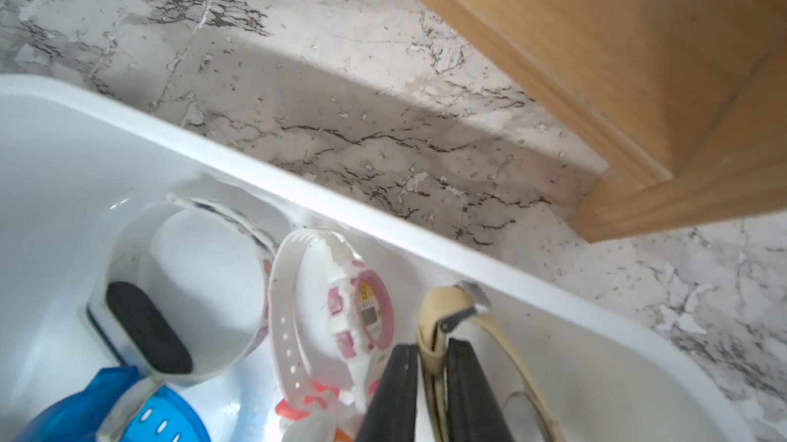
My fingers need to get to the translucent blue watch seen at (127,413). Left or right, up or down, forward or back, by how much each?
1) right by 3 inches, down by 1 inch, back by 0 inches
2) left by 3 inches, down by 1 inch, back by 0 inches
2
